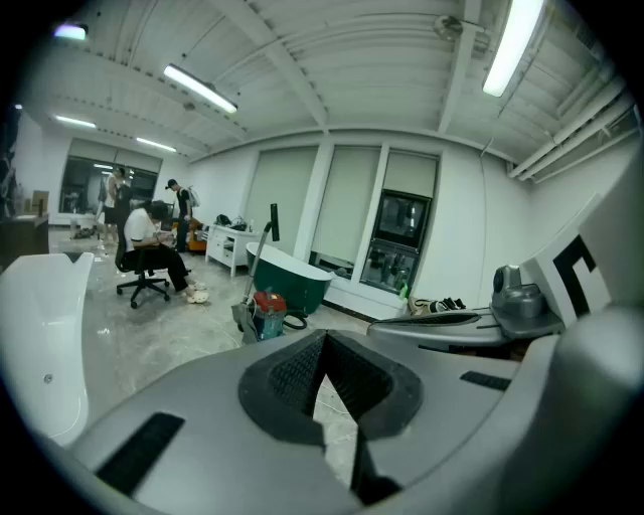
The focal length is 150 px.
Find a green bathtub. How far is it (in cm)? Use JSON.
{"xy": [303, 285], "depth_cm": 169.0}
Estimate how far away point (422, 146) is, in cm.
162.6
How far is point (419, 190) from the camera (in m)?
1.86
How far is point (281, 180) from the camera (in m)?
2.65
